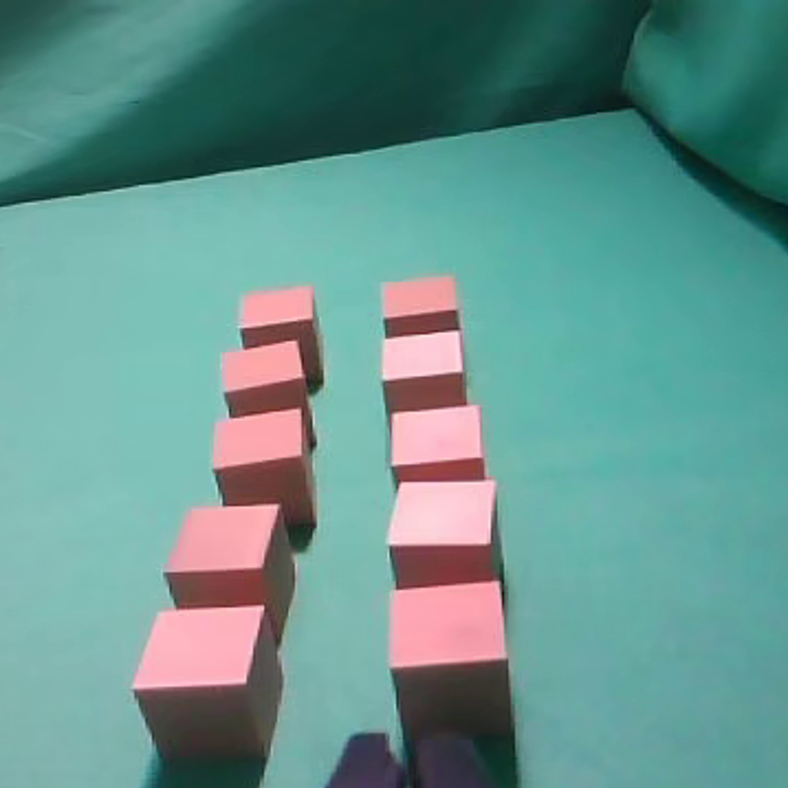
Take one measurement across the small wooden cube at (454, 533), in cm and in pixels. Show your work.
Real size: about 3.2 cm
Edges: (388, 535), (498, 532)
Apparent size = sqrt((498 - 388)^2 + (535 - 532)^2) = 110 px
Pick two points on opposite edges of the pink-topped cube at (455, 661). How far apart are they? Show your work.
Real size: about 3.0 cm
Edges: (390, 667), (506, 657)
Apparent size = sqrt((506 - 390)^2 + (667 - 657)^2) = 116 px
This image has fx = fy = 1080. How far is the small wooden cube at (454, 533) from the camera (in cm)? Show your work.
Depth = focal length * real size / apparent size = 1080 * 3.2 / 110 = 31.4 cm
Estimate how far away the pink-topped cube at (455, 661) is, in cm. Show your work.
Depth = focal length * real size / apparent size = 1080 * 3.0 / 116 = 27.9 cm
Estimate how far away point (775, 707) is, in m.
0.282
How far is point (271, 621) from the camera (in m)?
0.318
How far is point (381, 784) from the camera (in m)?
0.101
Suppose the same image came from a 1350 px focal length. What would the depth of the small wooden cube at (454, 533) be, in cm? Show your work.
Depth = focal length * real size / apparent size = 1350 * 3.2 / 110 = 39.3 cm
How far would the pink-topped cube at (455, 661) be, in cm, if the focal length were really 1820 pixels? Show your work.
Depth = focal length * real size / apparent size = 1820 * 3.0 / 116 = 47.1 cm
